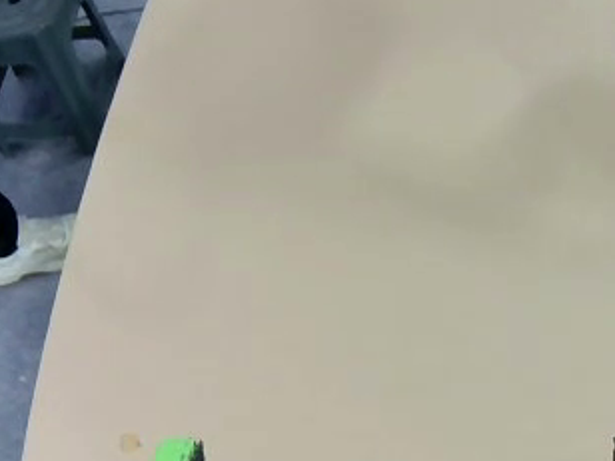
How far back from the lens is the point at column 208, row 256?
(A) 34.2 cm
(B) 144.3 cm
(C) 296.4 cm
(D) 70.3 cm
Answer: (D)
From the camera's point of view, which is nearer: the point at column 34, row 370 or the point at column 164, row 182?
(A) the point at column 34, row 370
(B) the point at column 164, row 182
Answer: (B)
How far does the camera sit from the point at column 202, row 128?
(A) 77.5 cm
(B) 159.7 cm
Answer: (A)
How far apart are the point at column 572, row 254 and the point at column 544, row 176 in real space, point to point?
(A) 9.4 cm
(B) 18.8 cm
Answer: (A)
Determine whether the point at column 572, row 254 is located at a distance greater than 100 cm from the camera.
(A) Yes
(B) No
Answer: (B)
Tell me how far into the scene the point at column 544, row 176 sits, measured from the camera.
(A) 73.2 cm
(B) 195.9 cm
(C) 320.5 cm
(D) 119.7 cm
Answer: (A)
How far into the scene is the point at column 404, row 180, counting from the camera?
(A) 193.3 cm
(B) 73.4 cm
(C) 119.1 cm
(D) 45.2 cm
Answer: (B)
